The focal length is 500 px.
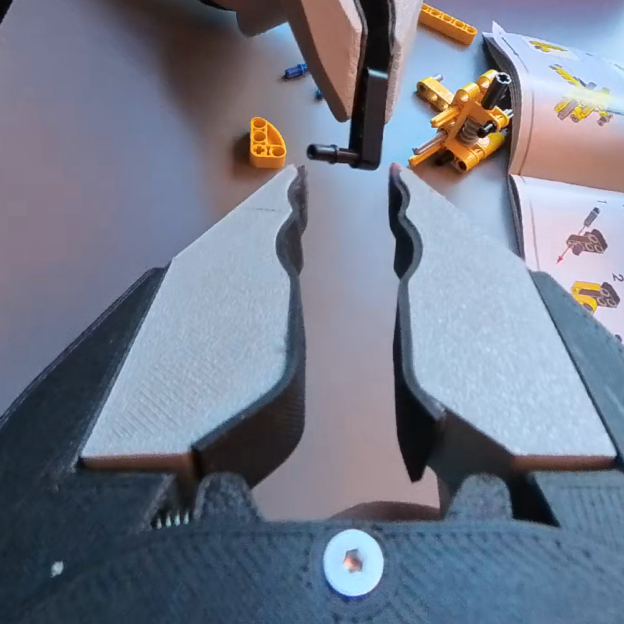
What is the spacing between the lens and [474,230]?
0.336 ft

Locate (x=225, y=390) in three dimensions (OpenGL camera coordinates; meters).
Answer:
(-0.012, -0.010, -0.076)

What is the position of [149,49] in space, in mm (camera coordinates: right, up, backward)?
(-79, 131, -234)

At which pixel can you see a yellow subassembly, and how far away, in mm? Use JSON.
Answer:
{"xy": [465, 121], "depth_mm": 220}

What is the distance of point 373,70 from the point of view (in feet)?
0.454

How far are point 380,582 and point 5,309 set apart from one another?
168 mm

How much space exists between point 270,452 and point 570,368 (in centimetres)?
4.6

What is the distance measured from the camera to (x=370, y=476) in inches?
6.91

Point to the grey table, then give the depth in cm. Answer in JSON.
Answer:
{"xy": [76, 202], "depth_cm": 19.8}

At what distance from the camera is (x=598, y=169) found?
23.3cm

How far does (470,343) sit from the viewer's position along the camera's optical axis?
0.262 feet

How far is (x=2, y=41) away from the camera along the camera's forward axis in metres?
0.224

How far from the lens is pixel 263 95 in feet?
0.766

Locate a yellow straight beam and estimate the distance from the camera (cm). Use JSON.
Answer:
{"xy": [449, 24], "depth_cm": 26.6}

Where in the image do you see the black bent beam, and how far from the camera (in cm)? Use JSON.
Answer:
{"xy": [371, 112], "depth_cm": 14.2}

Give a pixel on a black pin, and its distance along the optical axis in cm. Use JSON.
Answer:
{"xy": [329, 153], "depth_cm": 14.7}

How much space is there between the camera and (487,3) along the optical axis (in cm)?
29.3
